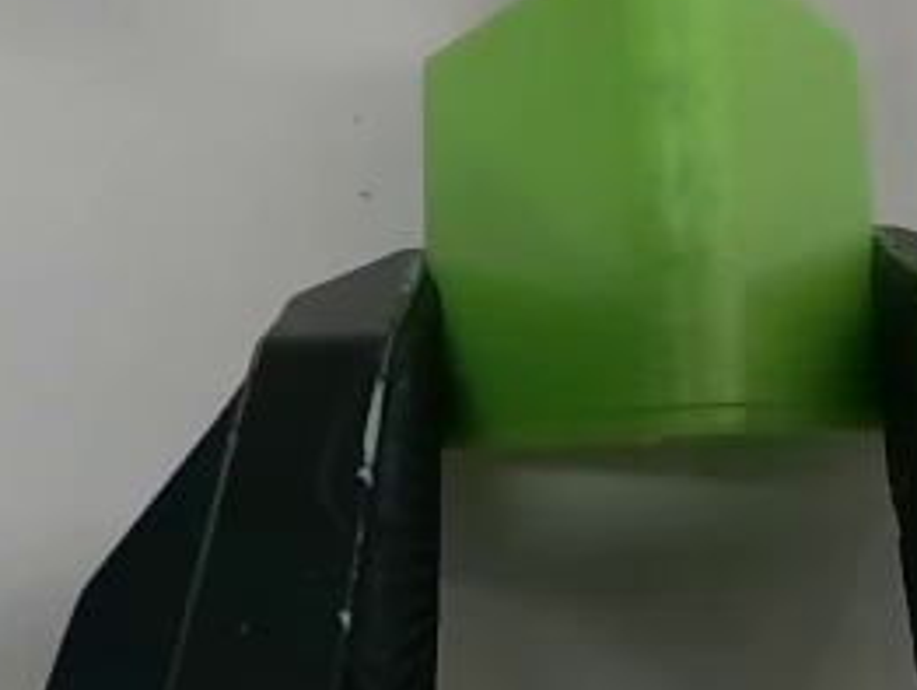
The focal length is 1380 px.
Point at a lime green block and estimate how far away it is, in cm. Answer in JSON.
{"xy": [642, 197], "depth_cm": 7.7}
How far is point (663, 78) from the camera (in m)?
0.078
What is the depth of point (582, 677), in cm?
9.3
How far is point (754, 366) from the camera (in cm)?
7.6
